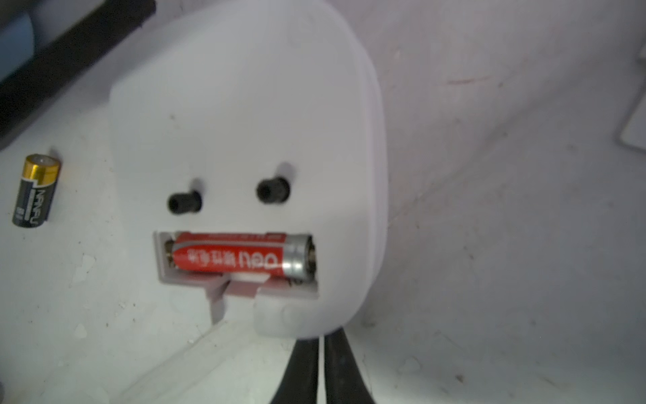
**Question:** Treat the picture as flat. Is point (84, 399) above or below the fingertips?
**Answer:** Point (84, 399) appears below the fingertips in the picture.

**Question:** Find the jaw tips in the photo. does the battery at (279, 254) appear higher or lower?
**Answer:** In the photo, the battery at (279, 254) appears higher than the jaw tips.

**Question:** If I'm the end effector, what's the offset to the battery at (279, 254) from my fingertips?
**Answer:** Reaching the battery at (279, 254) means the fingers travel 1.2 centimetres left, 4.4 centimetres up and 1.0 centimetres back.

